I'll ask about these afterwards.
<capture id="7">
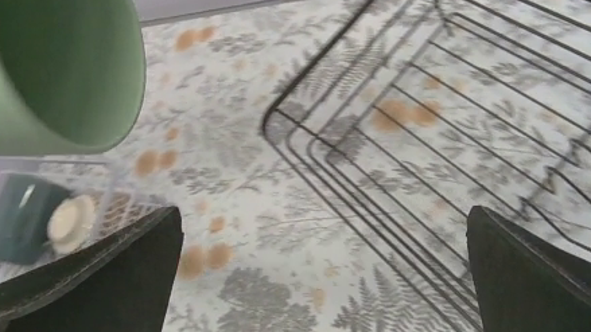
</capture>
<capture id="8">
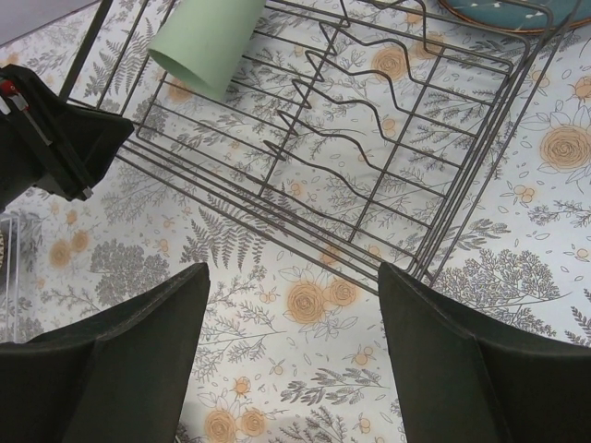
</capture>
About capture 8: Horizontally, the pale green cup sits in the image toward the left.
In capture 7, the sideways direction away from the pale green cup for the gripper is right.
